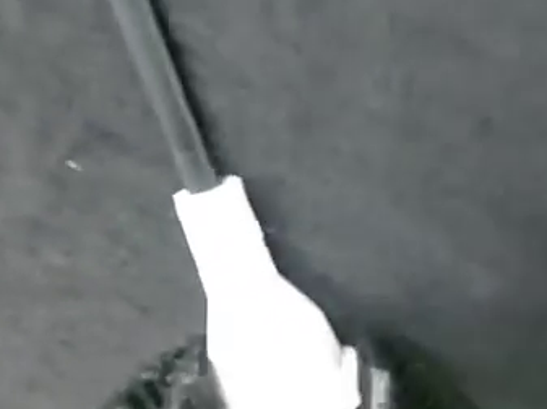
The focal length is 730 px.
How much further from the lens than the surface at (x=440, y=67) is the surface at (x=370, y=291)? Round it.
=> 0.02 meters
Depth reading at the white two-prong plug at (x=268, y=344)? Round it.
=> 0.12 meters
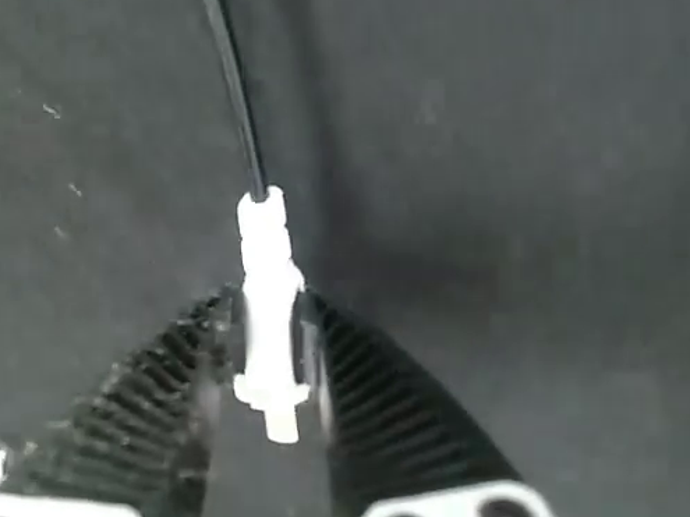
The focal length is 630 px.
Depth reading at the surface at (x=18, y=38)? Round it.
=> 0.12 meters
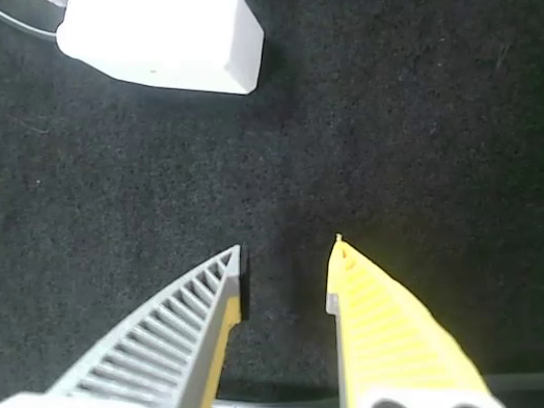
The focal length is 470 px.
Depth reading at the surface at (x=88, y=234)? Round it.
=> 0.20 meters
